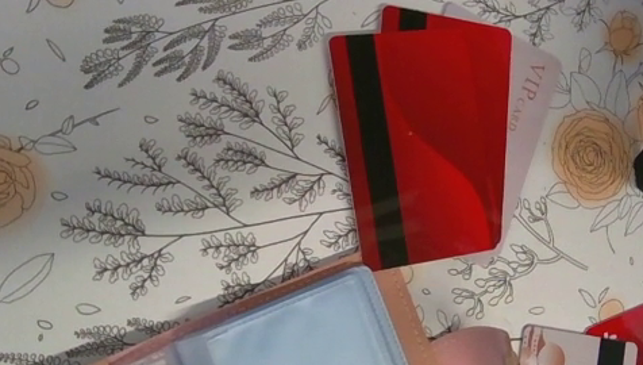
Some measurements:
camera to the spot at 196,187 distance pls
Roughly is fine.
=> 20 cm
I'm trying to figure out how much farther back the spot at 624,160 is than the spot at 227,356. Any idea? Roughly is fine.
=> 5 cm
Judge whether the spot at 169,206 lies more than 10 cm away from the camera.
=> Yes
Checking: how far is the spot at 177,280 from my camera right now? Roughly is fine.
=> 20 cm
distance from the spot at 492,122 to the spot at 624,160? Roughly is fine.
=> 6 cm
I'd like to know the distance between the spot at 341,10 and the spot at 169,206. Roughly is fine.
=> 9 cm
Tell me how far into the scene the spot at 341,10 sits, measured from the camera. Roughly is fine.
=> 22 cm
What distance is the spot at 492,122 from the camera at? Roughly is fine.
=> 22 cm
